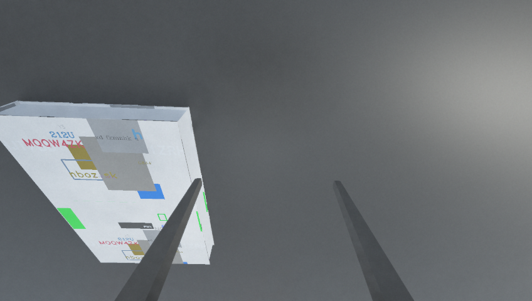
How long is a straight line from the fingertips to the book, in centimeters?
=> 11.7
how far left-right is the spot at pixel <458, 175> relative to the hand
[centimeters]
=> right: 17.4
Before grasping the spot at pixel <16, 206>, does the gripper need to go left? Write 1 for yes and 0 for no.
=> 1
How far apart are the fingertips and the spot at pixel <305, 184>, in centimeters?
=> 7.4
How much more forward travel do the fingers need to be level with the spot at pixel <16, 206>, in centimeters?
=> 4.1
